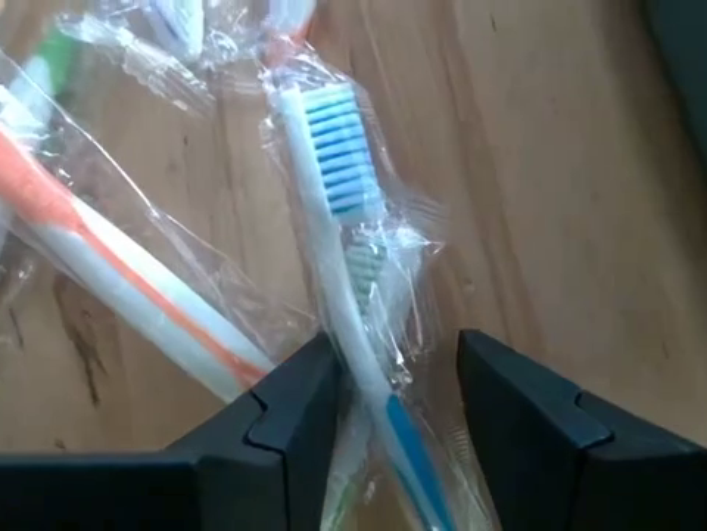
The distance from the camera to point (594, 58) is 125 millimeters.
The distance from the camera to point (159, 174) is 112 millimeters.
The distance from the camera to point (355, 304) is 102 millimeters.
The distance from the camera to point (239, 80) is 115 millimeters.
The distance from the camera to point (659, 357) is 111 millimeters.
